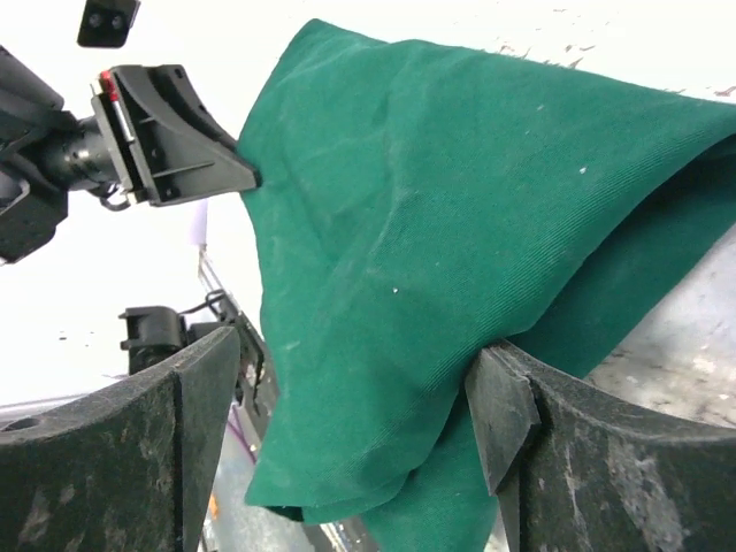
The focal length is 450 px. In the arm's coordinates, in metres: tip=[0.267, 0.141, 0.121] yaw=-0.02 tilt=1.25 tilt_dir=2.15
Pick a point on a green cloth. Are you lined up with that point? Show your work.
Green cloth: at (455, 200)
Where the gripper would land, going straight down: (398, 330)
Gap right in the picture ≈ 0.014 m
Gap up in the picture ≈ 0.044 m
Picture right, in the arm's axes = (cos(yaw), sin(yaw)) = (cos(-0.02), sin(-0.02)) = (1.000, -0.020)
Picture up, in the arm's axes = (-sin(yaw), cos(yaw)) = (0.020, 1.000)
Move = gap right × picture right + gap up × picture up = 0.014 × (1.000, -0.020) + 0.044 × (0.020, 1.000) = (0.015, 0.044) m
Target = tip + move = (0.267, 0.141) + (0.015, 0.044) = (0.282, 0.185) m
Distance to move = √(0.015² + 0.044²) = 0.046 m
Lined up (within 0.02 m)? 0.046 ≥ 0.02, so no
